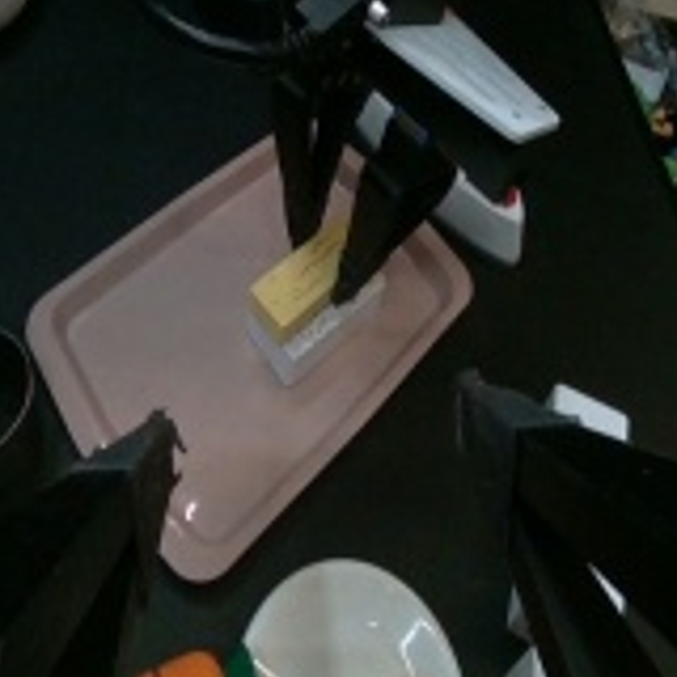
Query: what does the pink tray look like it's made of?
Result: It looks like smooth molded plastic.
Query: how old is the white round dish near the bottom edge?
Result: I can't tell its age from a photo.
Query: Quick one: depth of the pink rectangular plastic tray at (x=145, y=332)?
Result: 39cm.
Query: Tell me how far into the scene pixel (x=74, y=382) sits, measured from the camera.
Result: 37cm.
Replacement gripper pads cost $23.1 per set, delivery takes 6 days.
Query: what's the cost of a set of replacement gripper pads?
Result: $23.1 per set
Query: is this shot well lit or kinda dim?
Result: It's dim, with dark surroundings and a slightly soft, blurry look.
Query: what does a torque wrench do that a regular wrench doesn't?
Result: It lets you tighten a fastener to a specific torque.
